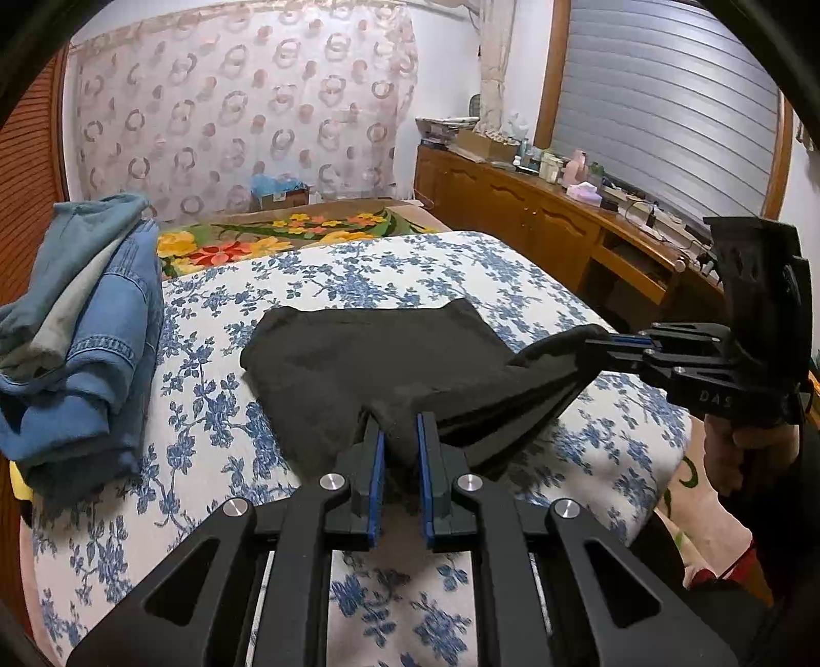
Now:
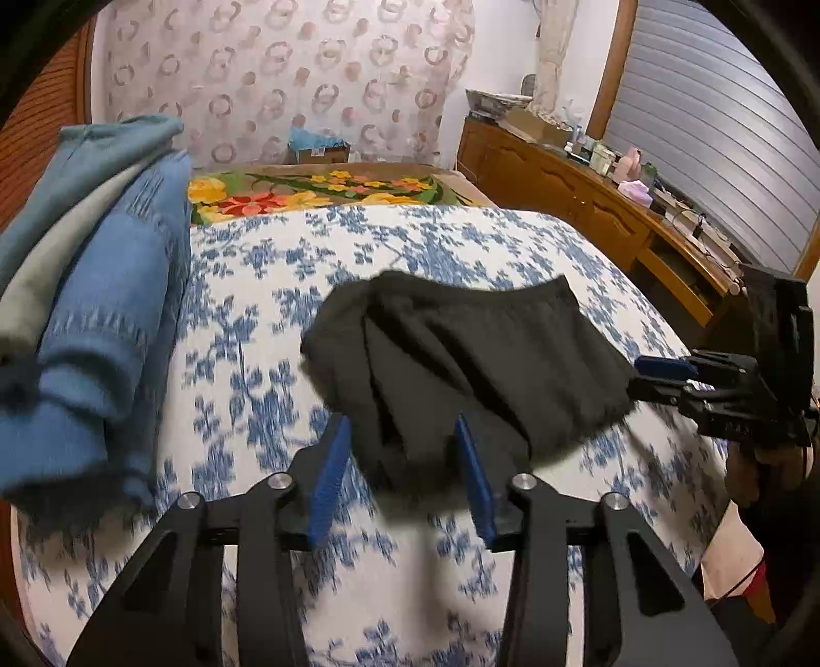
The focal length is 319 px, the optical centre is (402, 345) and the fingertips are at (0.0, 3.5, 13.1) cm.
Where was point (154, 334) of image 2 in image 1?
[140, 354]
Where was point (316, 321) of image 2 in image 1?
[250, 343]
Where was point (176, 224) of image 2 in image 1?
[150, 280]
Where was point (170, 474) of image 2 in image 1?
[152, 454]
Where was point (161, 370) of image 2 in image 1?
[145, 382]
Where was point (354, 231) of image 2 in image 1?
[289, 272]
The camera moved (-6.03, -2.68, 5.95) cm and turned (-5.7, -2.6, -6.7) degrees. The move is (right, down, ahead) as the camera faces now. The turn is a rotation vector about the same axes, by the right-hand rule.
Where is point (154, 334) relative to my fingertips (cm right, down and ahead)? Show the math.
Same point in image 1: (140, 354)
Lens distortion: too large to triangulate
Depth by eye ~ 12.2 cm
Right of the camera ~ -12.3 cm
Down from the camera ~ -0.6 cm
From the fingertips = (right, down, depth) - fingertips = (-12.3, -0.6, 12.2) - (0.0, 3.5, 13.1) = (-12.3, -4.1, -0.9) cm
Is that point where the fingertips would close? no
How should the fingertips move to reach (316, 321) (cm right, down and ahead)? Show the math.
Same point in image 1: (250, 343)
Lens distortion: too large to triangulate
Depth by eye ~ 18.8 cm
Right of the camera ~ -5.2 cm
Down from the camera ~ -1.5 cm
From the fingertips = (right, down, depth) - fingertips = (-5.2, -1.5, 18.8) - (0.0, 3.5, 13.1) = (-5.2, -5.0, 5.7) cm
Is that point where the fingertips would close? no
